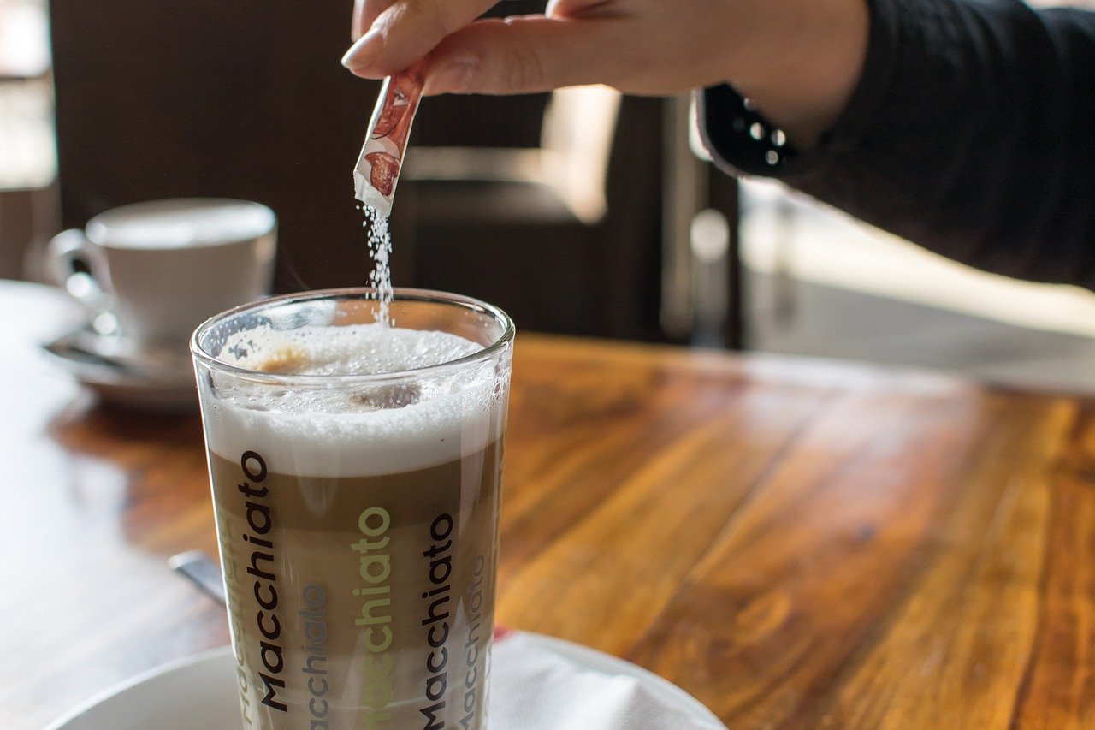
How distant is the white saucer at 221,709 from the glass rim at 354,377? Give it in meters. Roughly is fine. 0.12 m.
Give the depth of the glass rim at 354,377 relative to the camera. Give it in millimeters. 384 mm.
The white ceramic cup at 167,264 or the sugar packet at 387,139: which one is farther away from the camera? The white ceramic cup.
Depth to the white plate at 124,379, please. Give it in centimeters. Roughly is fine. 68 cm.
